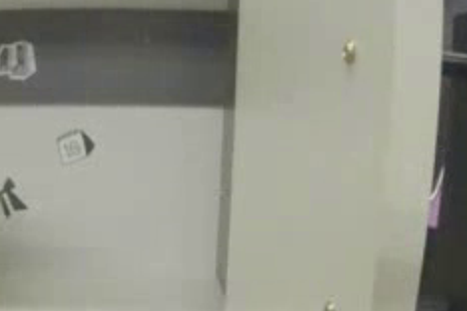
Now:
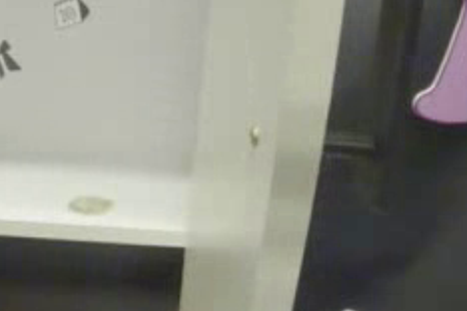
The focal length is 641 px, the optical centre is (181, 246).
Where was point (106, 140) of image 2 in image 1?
[119, 275]
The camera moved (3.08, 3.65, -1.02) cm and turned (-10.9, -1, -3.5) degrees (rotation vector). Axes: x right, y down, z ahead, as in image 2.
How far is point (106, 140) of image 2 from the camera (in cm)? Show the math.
Match in image 1: (119, 275)
Lens distortion: too large to triangulate
Estimated depth ≈ 73.8 cm
